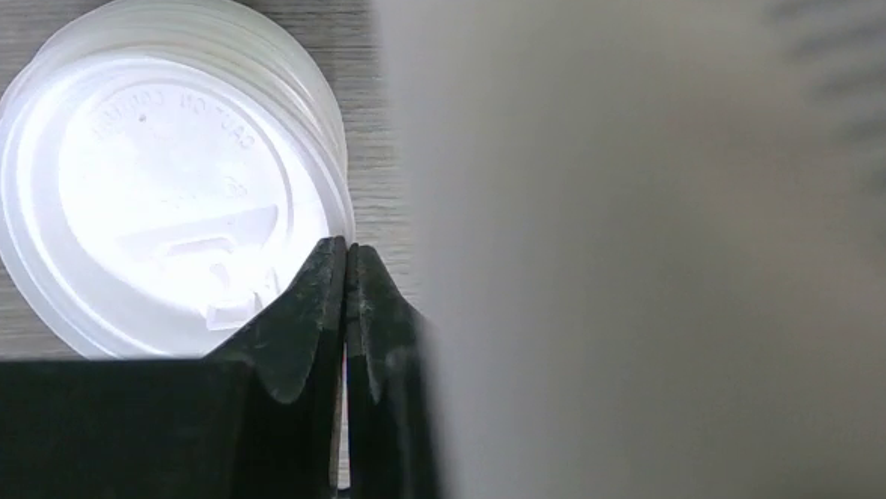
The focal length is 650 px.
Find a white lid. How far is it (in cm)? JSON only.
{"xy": [164, 174], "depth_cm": 15.3}
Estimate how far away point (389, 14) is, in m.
0.195
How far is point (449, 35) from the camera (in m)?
0.198
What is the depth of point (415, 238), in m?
0.231
